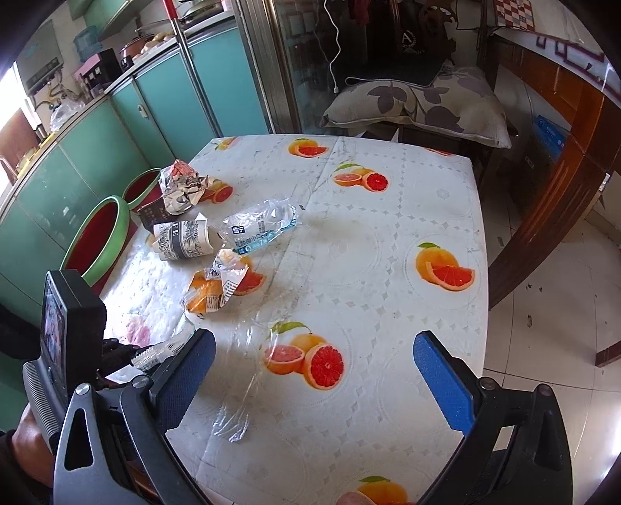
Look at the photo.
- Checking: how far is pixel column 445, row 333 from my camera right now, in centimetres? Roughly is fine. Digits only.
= 20
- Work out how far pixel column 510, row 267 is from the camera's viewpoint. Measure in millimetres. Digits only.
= 340
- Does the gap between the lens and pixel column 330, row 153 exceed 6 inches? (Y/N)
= Y
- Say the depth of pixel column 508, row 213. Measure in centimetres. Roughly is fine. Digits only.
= 77
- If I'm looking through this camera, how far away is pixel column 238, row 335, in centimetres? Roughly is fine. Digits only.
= 23
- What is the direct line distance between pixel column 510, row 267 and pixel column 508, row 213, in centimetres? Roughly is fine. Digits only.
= 69
